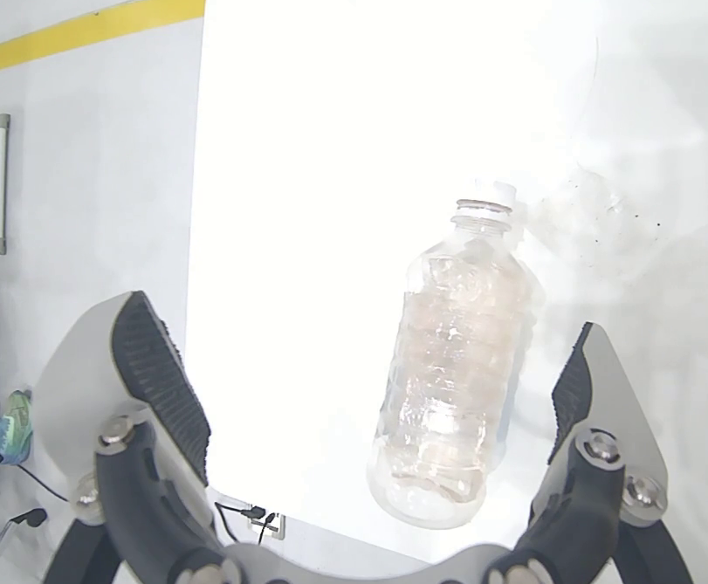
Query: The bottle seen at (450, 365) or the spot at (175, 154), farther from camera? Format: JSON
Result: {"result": "spot at (175, 154)"}
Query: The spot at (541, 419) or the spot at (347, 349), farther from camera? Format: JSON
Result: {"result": "spot at (347, 349)"}
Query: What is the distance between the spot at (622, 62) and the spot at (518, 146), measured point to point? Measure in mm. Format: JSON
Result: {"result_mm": 68}
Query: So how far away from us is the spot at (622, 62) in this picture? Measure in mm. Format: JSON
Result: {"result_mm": 221}
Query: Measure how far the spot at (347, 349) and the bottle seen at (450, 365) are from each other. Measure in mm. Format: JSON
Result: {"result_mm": 95}
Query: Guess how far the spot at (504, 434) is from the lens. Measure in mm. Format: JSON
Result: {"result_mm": 248}
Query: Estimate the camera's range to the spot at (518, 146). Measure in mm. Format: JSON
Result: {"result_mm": 243}
